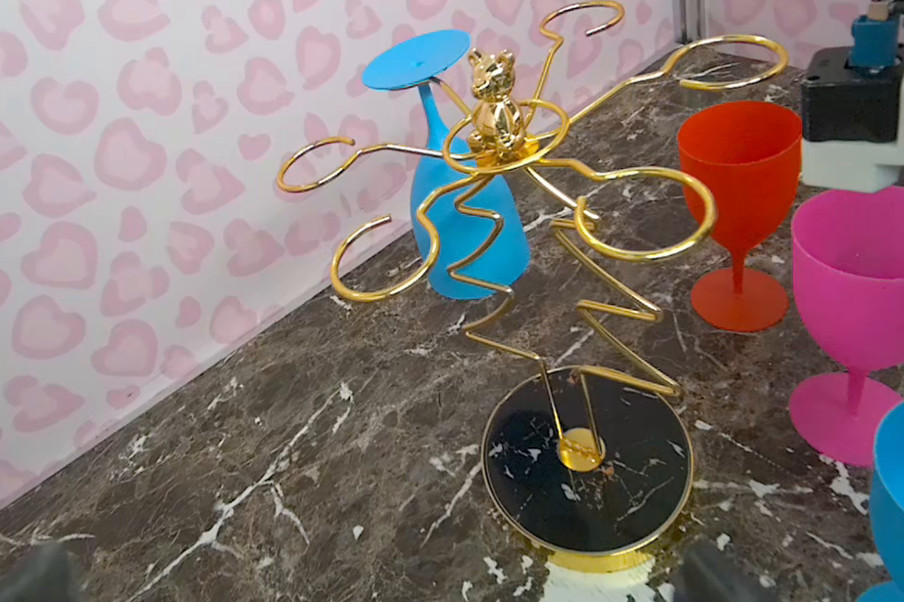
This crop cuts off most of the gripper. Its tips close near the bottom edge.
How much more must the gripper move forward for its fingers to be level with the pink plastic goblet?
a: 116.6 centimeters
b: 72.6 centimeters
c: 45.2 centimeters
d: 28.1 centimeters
d: 28.1 centimeters

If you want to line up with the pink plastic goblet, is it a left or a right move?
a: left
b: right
b: right

